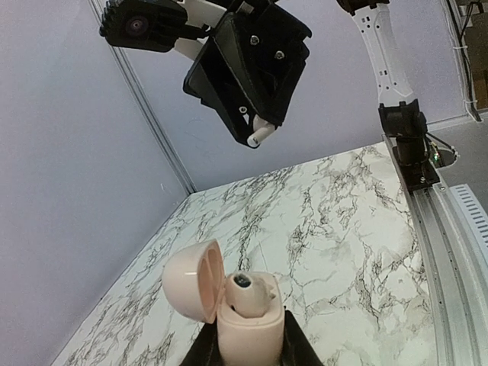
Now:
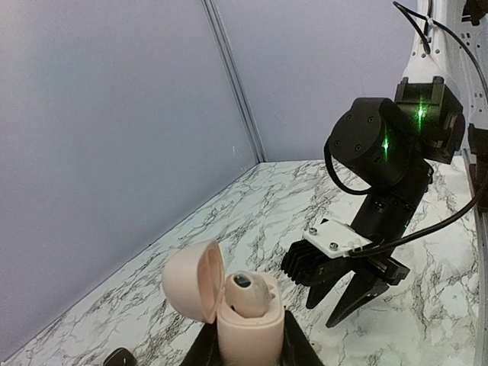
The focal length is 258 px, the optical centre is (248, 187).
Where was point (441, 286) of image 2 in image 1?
[385, 274]
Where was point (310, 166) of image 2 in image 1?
[238, 187]
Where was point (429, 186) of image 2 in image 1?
[356, 179]
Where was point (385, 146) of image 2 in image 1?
moved
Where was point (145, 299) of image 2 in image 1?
[107, 353]
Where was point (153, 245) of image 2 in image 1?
[104, 298]
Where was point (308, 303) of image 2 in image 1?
hidden
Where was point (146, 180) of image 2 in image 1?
[82, 235]
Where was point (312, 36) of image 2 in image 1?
hidden
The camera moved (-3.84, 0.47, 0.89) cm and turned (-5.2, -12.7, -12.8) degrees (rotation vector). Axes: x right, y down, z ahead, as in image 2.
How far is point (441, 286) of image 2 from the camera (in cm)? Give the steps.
Match in image 1: (385, 274)
Lens distortion: too large to triangulate
Depth by eye ≈ 26.0 cm
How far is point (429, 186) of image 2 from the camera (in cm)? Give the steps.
Match in image 1: (356, 179)
Lens distortion: too large to triangulate
Depth by eye ≈ 46.4 cm
